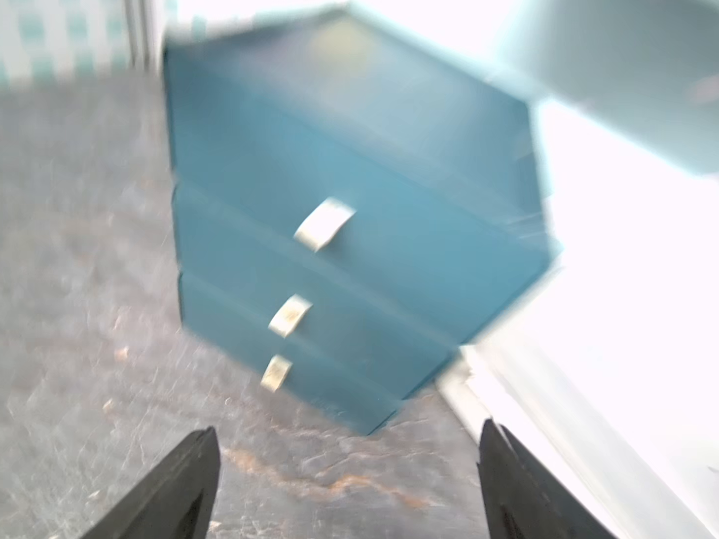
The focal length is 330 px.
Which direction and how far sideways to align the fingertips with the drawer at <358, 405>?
Right 1.0 cm.
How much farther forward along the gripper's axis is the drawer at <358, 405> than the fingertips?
Approx. 11.5 cm.
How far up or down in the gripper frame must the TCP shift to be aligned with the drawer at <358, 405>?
Down 10.6 cm.
